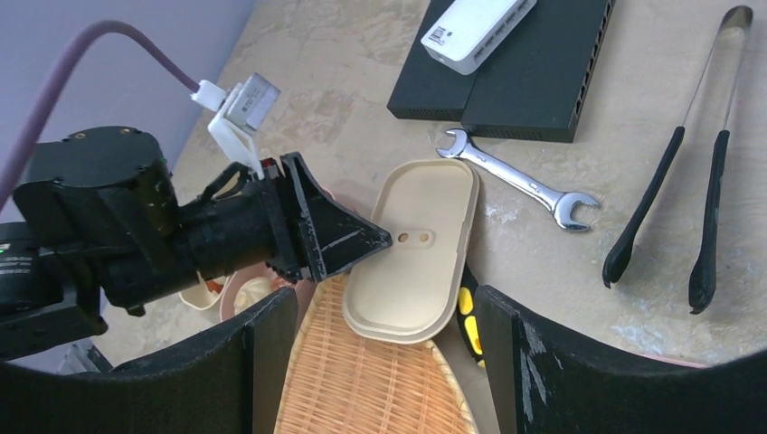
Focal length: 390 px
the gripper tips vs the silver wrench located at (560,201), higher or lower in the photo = lower
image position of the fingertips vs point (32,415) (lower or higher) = higher
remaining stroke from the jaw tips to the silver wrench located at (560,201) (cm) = 15.0
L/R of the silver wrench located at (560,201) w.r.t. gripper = right
